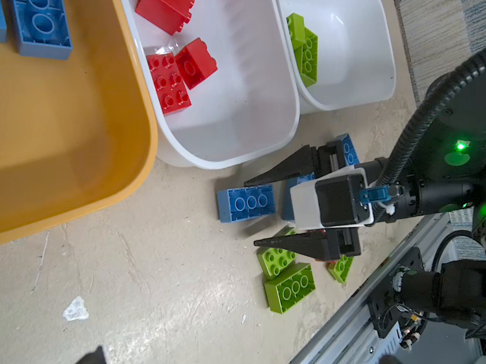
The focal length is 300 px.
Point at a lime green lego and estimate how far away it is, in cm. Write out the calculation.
Position in the image: (302, 38)
Opposite edges: (293, 13), (300, 46)
Size in pixels = √((300 - 293)² + (46 - 13)²) = 34 px
Real size ≈ 3.9 cm
Distance from the camera = focal length · real size / size in pixels = 300 · 3.9 / 34 = 34.4 cm
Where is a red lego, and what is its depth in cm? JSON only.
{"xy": [166, 0], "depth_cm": 26.6}
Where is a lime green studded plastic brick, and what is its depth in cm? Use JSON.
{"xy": [293, 285], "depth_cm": 35.4}
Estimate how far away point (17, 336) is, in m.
0.21
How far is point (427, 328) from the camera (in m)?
0.60
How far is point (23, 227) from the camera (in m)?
0.17
